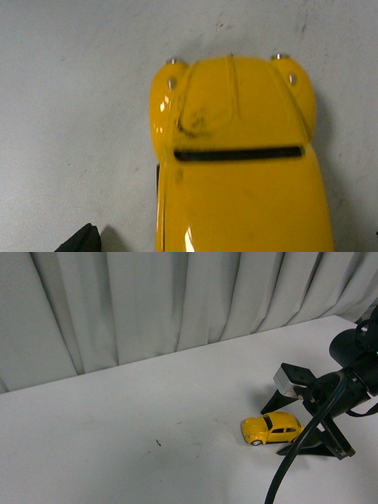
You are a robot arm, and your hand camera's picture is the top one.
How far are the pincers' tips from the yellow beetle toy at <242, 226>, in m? 0.024 metres
